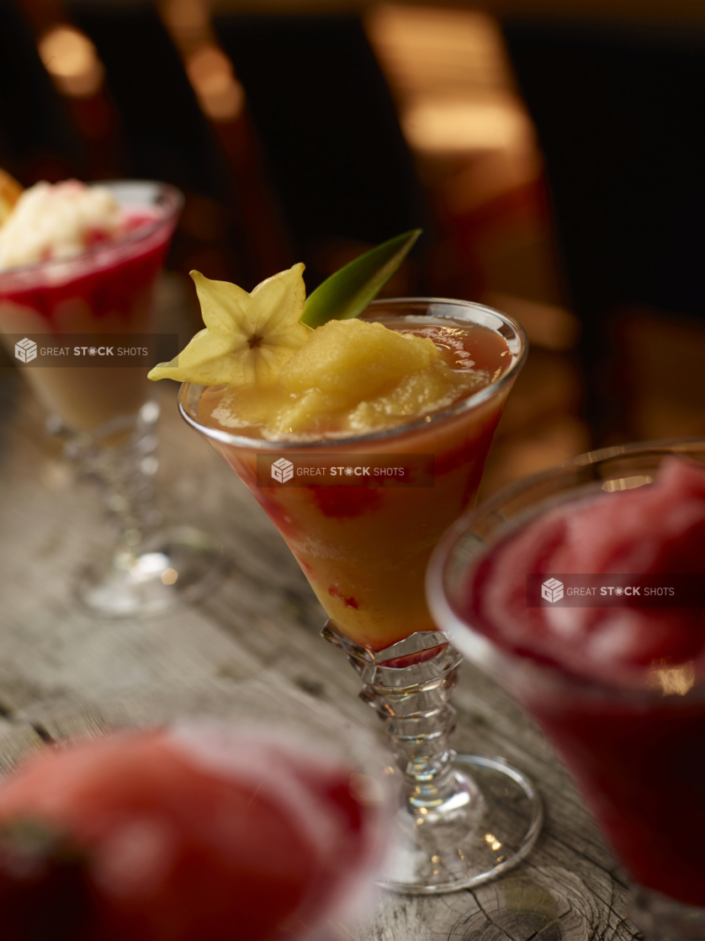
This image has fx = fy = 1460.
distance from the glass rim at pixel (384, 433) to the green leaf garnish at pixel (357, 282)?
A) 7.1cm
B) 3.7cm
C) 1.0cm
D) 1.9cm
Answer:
A
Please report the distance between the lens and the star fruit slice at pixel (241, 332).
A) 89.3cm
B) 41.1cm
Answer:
B
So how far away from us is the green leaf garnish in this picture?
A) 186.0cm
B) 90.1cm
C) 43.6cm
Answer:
C
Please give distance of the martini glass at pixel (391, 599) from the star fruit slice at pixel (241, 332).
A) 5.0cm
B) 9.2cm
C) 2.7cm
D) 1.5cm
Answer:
B
